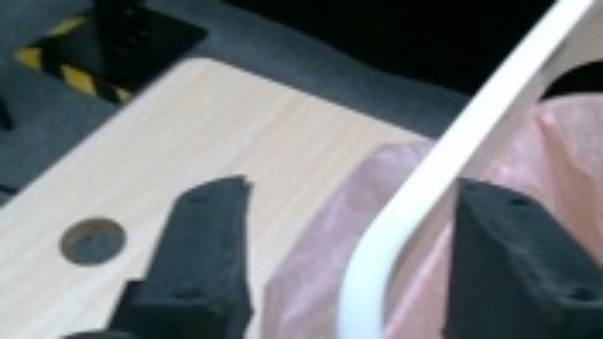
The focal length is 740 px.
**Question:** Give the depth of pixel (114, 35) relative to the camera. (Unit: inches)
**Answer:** Approximately 70.7 inches.

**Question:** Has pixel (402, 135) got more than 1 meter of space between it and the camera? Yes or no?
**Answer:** No.

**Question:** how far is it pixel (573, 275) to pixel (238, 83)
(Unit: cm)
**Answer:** Approximately 65.1 centimeters.

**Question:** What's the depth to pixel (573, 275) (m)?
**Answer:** Approximately 0.078 meters.

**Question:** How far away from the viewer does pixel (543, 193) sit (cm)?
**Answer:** Approximately 19.0 centimeters.

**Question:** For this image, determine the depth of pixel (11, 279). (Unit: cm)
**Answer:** Approximately 52.6 centimeters.

